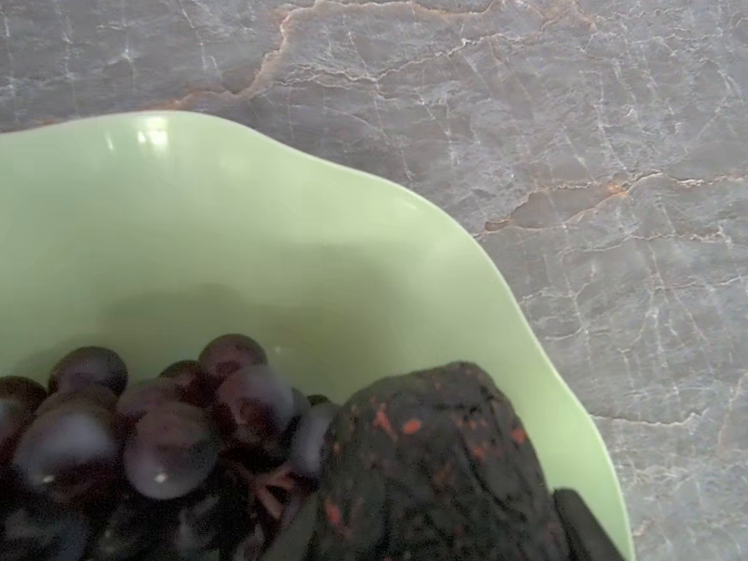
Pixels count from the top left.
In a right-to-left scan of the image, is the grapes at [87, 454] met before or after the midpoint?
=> after
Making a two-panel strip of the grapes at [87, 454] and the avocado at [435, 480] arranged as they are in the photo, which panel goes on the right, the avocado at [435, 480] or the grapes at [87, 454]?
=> the avocado
